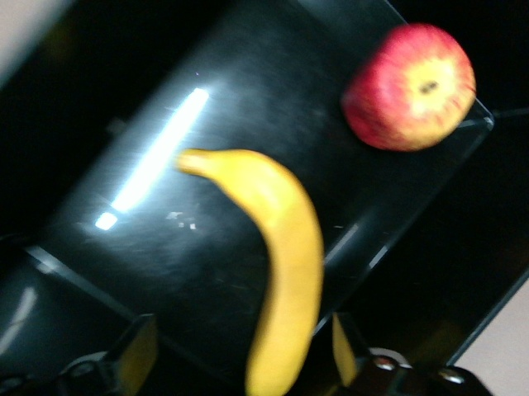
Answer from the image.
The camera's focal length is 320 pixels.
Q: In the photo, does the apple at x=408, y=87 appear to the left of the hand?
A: No.
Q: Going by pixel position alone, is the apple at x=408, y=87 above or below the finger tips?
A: Above.
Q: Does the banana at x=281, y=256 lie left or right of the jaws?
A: right
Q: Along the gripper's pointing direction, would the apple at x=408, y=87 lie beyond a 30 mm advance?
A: No.
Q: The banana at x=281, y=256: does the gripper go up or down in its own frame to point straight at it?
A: up
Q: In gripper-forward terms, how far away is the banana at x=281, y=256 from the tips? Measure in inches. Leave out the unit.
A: 0.9
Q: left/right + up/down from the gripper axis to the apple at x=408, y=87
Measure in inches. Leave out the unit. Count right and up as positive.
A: 3.4, 4.8
